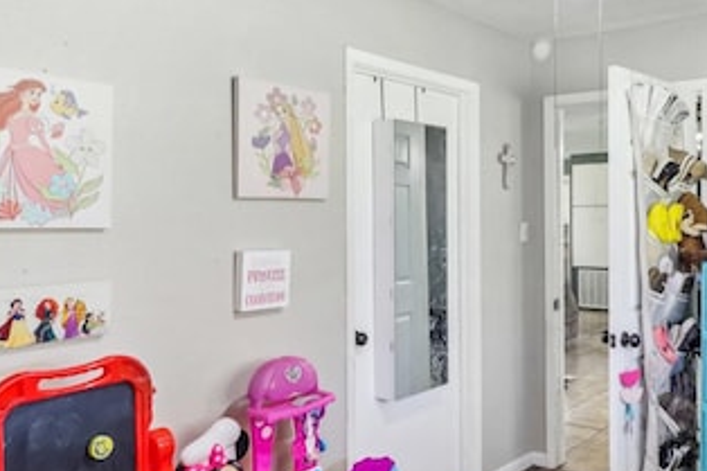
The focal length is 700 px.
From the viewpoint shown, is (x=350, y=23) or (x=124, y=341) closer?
(x=124, y=341)

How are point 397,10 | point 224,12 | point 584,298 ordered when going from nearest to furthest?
1. point 224,12
2. point 397,10
3. point 584,298

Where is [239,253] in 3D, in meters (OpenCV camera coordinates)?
(-0.37, 0.06, 2.50)

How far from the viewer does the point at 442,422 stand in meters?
3.38

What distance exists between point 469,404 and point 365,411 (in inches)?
26.7

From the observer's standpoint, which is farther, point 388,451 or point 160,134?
point 388,451

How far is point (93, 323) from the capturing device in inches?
84.8

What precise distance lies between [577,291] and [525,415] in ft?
15.2

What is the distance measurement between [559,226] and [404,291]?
1122 millimetres

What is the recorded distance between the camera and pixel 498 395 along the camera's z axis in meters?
3.65

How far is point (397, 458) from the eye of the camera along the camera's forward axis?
3161 mm

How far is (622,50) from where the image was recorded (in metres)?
3.48

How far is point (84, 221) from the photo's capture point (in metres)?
2.13

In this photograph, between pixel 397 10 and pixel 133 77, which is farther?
pixel 397 10

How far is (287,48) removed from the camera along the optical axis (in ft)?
8.67

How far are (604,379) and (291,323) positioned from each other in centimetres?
381

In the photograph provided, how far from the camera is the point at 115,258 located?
2.21 meters

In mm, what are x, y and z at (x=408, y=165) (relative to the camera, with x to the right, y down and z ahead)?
(262, -318, 3172)

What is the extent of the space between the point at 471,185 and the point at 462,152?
17cm

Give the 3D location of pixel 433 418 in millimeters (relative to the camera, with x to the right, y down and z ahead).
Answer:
(394, 869, 3331)

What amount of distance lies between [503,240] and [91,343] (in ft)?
7.00

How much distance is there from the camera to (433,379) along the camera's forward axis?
10.8 ft

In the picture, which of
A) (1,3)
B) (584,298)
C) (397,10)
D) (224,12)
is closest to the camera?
(1,3)
